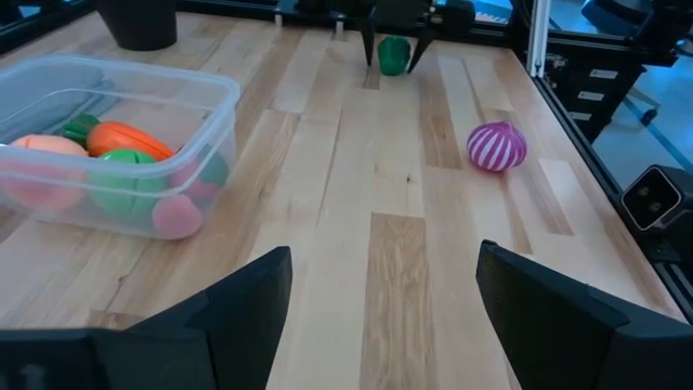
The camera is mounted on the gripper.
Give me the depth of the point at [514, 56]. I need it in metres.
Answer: That's 0.597 m.
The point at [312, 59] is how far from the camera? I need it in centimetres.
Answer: Looks like 52.3 cm.
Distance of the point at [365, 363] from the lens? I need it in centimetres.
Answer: Its depth is about 21.3 cm.
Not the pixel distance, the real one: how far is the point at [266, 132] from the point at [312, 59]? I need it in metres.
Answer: 0.204 m
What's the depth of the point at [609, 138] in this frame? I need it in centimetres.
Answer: Somewhere near 215.1 cm.
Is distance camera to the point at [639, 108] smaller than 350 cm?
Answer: yes
